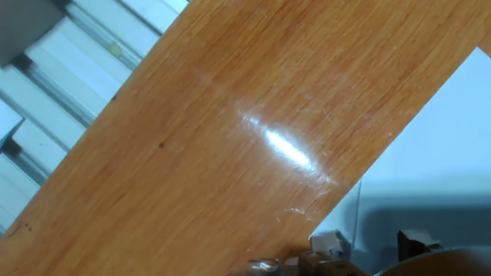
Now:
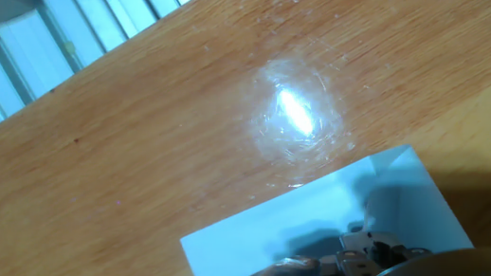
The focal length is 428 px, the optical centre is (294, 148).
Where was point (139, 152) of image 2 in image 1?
[240, 130]
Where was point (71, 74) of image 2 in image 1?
[130, 72]
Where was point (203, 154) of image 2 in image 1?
[315, 105]
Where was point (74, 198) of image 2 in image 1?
[181, 213]
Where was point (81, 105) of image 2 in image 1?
[153, 103]
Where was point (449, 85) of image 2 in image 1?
out of view
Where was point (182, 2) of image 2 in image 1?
out of view
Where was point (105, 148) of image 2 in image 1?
[199, 140]
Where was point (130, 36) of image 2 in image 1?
[183, 7]
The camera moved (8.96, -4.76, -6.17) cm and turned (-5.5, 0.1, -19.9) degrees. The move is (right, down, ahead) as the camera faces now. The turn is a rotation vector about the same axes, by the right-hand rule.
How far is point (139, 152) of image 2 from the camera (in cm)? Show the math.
Match in image 1: (240, 130)
Lens distortion: small
Without the rotation = (240, 130) rotated by (5.5, -0.1, 19.9) degrees = (255, 72)
Shift in x = 255 - 139 = 116 px
Pixels from centre = 255 - 294 = -39 px
Depth = (focal length * move right - pixels from centre * move ahead) / shift = (428 * 8.96 - (-39) * (-6.17)) / 116 = (3834.88 - 240.63) / 116 = 3594.25 / 116 = 31.0 cm
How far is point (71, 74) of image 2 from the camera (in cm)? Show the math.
Match in image 1: (130, 72)
Lens distortion: small
Without the rotation = (130, 72) rotated by (5.5, -0.1, 19.9) degrees = (168, -24)
Shift in y = -24 - 74 = -98 px
Pixels from centre = -24 - 148 = -172 px
Depth = (focal length * move down - pixels from centre * move ahead) / shift = (428 * (-4.76) - (-172) * (-6.17)) / (-98) = (-2037.28 - 1061.24) / (-98) = -3098.52 / (-98) = 31.6 cm
